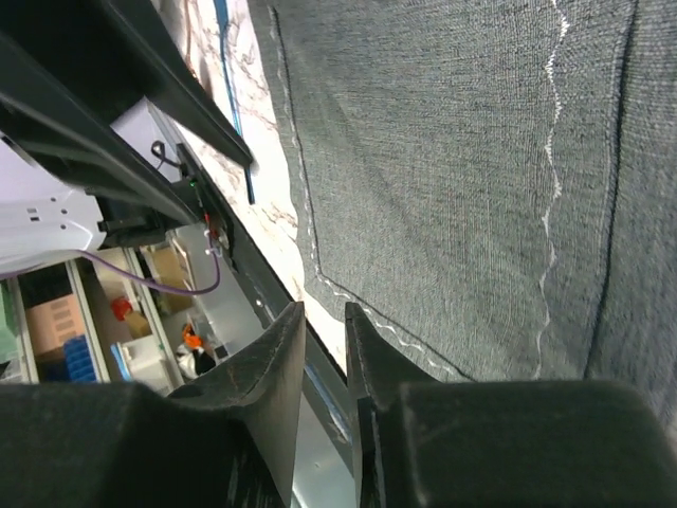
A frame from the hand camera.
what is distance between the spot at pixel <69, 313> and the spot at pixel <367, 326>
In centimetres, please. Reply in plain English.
The distance separating the spot at pixel <69, 313> and the spot at pixel <367, 326> is roughly 288.9 cm.
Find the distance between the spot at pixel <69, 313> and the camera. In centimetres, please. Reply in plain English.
Measured from the camera, the spot at pixel <69, 313> is 247.0 cm away.
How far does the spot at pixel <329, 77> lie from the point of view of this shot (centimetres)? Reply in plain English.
From the viewpoint of this photo, the spot at pixel <329, 77> is 22.2 cm away.
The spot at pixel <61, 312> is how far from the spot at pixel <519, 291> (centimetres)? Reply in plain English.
The 3D distance between the spot at pixel <519, 291> and the spot at pixel <61, 312> comes to 292.7 cm.
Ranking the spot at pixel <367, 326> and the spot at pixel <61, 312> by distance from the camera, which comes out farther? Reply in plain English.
In this photo, of the spot at pixel <367, 326> and the spot at pixel <61, 312>, the more distant one is the spot at pixel <61, 312>.
